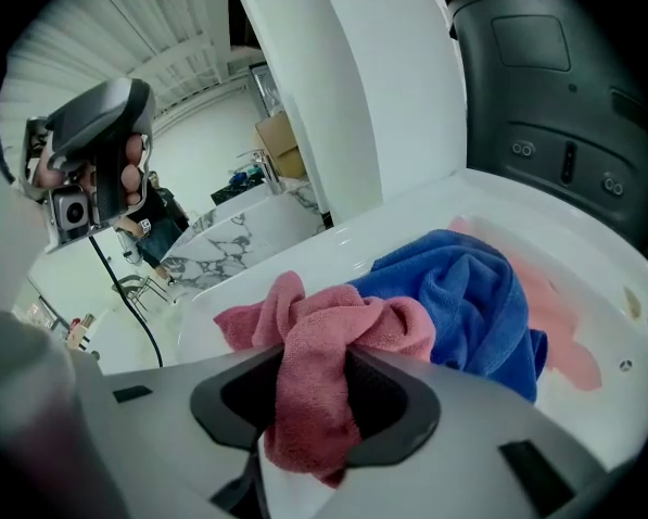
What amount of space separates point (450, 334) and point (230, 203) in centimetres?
83.6

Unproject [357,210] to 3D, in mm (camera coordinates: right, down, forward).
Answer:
(58, -85, 275)

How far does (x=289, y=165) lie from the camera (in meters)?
1.034

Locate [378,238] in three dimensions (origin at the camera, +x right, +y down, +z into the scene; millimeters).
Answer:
(56, -22, 165)

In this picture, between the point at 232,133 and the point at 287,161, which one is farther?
the point at 232,133

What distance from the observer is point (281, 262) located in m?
0.170

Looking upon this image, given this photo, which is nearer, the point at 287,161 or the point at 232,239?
the point at 232,239

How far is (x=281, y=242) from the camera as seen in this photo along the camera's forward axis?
431 mm

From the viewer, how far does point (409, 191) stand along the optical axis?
0.208 m

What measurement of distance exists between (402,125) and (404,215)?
0.366 ft

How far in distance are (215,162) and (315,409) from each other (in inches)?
131.56

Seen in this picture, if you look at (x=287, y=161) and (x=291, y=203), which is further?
(x=287, y=161)

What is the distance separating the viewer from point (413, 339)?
0.305ft

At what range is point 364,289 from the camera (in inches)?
4.91

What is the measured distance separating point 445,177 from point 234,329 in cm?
33.9

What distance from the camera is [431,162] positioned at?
0.654 ft

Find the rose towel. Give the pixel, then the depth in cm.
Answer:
[328,332], 9.1 cm

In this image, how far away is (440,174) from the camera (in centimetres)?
21.6
